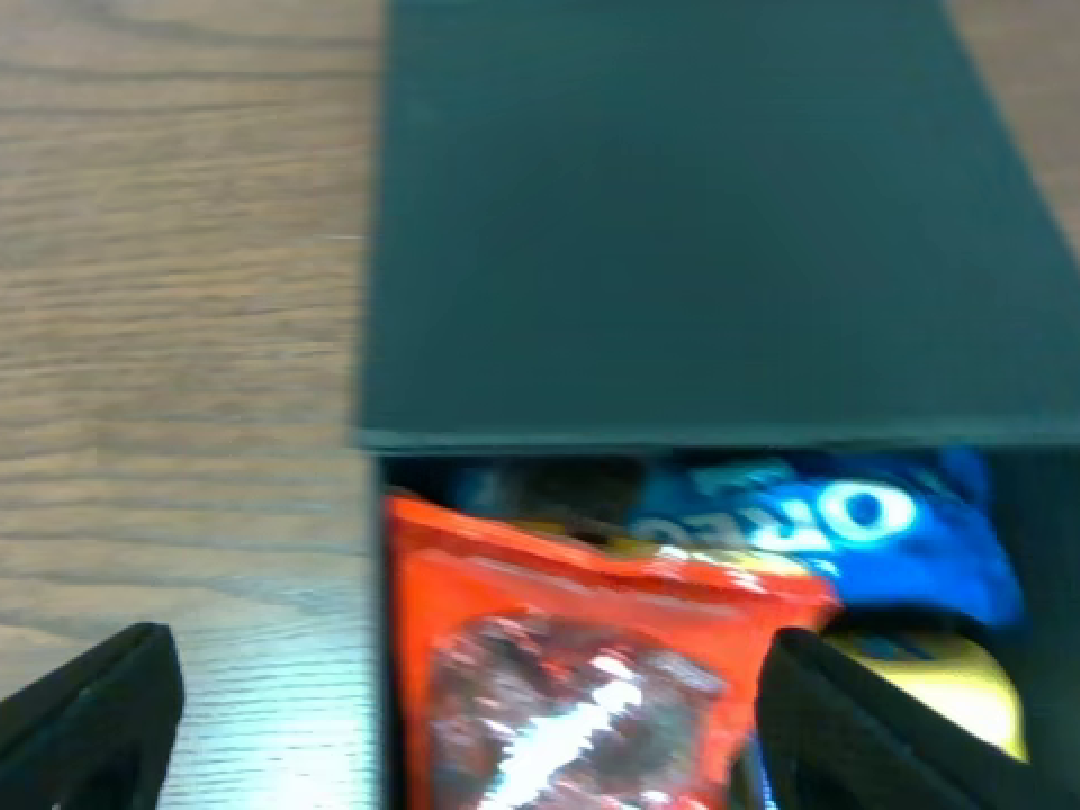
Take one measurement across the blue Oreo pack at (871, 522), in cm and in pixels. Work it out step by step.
True span ≈ 11.0 cm
Edge pixels: (641, 492), (998, 540)
Span in the image = √((998 - 641)² + (540 - 492)²) = 360 px
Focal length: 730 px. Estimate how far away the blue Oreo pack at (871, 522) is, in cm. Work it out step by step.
Depth = focal length · true span / span in the image = 730 · 11.0 / 360 = 22.3 cm
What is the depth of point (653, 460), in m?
0.225
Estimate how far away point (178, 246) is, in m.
0.272
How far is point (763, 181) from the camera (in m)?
0.218
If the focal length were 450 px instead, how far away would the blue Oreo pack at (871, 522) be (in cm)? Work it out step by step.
Depth = focal length · true span / span in the image = 450 · 11.0 / 360 = 13.8 cm
